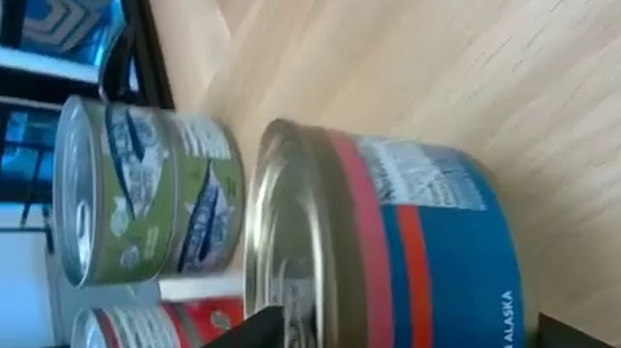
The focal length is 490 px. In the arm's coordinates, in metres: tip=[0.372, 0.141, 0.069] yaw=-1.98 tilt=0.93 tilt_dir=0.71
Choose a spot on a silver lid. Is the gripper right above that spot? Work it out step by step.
Silver lid: at (287, 291)
Going straight down, the gripper lands at: (495, 312)
Offset right in the image ≈ -0.015 m
Offset up in the image ≈ 0.008 m
Image right, in the arm's axes = (cos(yaw), sin(yaw)) = (cos(-1.98), sin(-1.98)) = (-0.398, -0.917)
Image up, in the arm's axes = (-sin(yaw), cos(yaw)) = (0.917, -0.398)
Move = offset right × image right + offset up × image up = -0.015 × (-0.398, -0.917) + 0.008 × (0.917, -0.398) = (0.013, 0.011) m
New position = tip + move = (0.372, 0.141) + (0.013, 0.011) = (0.385, 0.152) m
Length of the move = √(0.013² + 0.011²) = 0.017 m
Lined up (within 0.02 m)? 0.017 < 0.02, so yes
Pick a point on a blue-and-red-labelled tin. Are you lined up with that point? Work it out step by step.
Blue-and-red-labelled tin: at (399, 312)
Going straight down, the gripper lands at: (495, 312)
Offset right in the image ≈ 0.019 m, after correcting for the viewing angle (in raw pixels, the point is left of the landing spot)
Offset up in the image ≈ 0.007 m
Image right, in the arm's axes = (cos(yaw), sin(yaw)) = (cos(-1.98), sin(-1.98)) = (-0.398, -0.917)
Image up, in the arm's axes = (-sin(yaw), cos(yaw)) = (0.917, -0.398)
Move = offset right × image right + offset up × image up = 0.019 × (-0.398, -0.917) + 0.007 × (0.917, -0.398) = (-0.001, -0.020) m
New position = tip + move = (0.372, 0.141) + (-0.001, -0.020) = (0.371, 0.121) m
Length of the move = √((-0.001)² + (-0.020)²) = 0.02002 m
Lined up (within 0.02 m)? 0.02002 ≥ 0.02, so no
